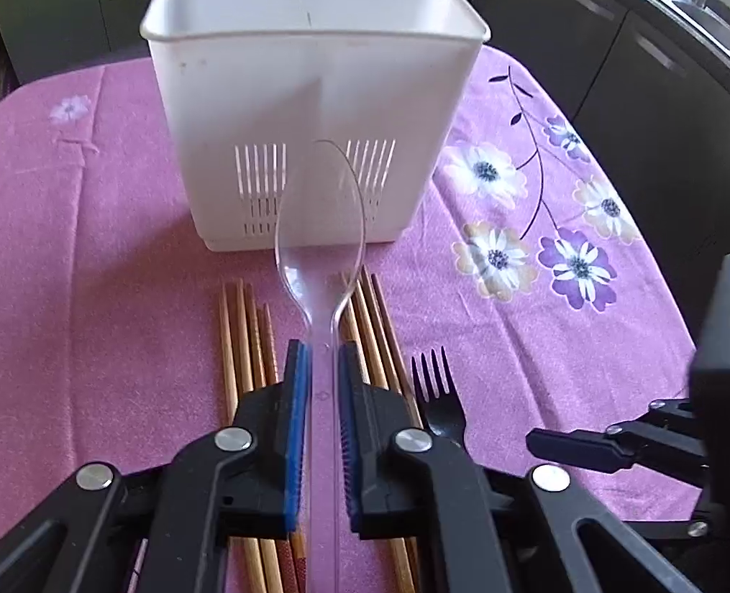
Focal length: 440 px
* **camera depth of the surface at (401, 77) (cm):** 16.9
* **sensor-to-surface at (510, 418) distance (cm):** 25.1
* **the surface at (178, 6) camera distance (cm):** 15.9
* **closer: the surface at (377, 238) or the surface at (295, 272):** surface at (295, 272)
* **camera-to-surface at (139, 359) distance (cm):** 23.1
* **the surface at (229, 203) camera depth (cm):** 22.7
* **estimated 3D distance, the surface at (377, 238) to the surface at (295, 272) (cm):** 15.1
